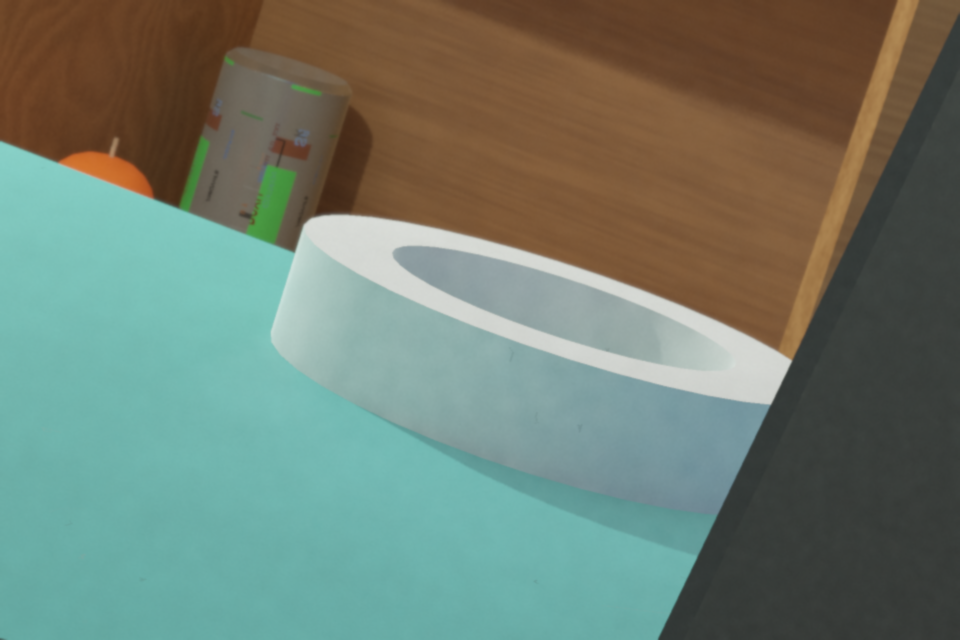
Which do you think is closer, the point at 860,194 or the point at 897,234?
the point at 897,234

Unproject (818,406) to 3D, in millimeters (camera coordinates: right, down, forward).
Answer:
(42, 11, 408)

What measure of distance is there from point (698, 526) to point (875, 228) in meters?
0.24

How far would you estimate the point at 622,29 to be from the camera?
185.0 centimetres

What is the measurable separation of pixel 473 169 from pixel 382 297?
4.071ft

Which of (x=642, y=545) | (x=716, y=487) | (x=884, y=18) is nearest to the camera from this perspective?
(x=642, y=545)

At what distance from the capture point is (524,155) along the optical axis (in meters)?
1.88

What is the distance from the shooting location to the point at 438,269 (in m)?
0.72

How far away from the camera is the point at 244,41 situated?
1935mm

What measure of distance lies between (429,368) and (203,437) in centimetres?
7.0

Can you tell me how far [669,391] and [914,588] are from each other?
0.916ft

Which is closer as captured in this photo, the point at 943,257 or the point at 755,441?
the point at 943,257

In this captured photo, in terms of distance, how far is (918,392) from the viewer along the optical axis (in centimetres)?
38.3

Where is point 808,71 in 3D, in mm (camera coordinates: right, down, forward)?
(180, -136, 1808)

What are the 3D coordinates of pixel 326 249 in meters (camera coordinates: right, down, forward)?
(-0.031, -0.014, 0.672)

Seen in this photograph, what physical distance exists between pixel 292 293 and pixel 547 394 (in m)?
0.07

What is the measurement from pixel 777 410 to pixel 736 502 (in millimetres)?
13

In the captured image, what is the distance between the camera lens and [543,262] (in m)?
0.74

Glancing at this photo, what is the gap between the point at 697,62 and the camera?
1.83m

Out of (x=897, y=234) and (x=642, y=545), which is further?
(x=642, y=545)

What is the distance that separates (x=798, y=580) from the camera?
0.39m

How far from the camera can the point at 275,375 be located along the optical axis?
0.66 m

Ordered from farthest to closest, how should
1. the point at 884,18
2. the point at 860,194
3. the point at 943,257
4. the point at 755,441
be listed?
the point at 884,18
the point at 860,194
the point at 755,441
the point at 943,257
